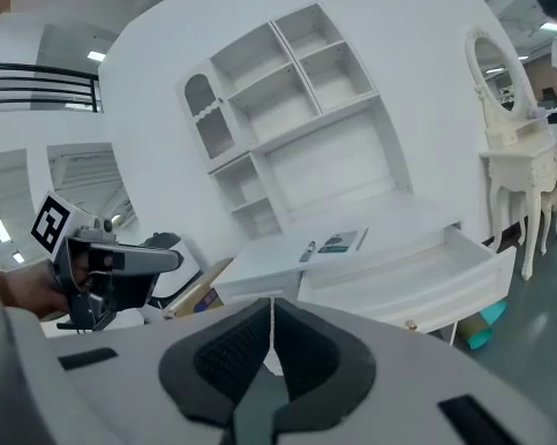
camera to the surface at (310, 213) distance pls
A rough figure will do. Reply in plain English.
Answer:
Approximately 1128mm.
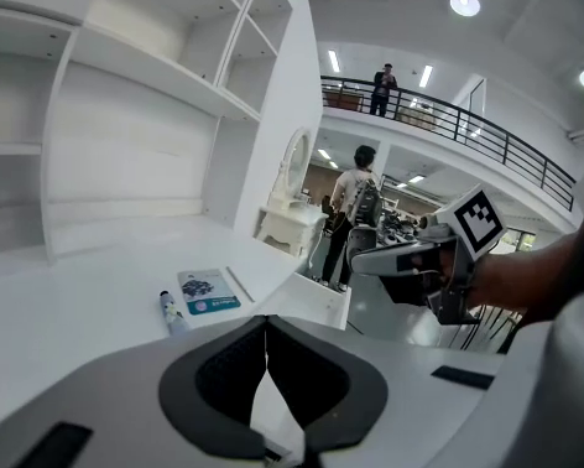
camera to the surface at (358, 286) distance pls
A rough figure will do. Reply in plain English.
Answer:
Approximately 2703mm.
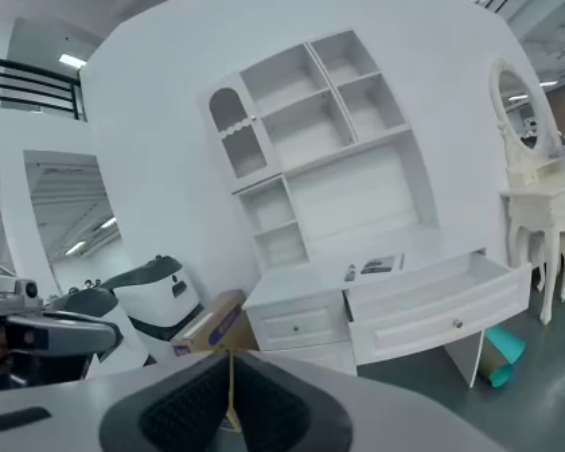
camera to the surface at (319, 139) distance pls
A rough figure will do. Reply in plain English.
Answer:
Approximately 1255mm.
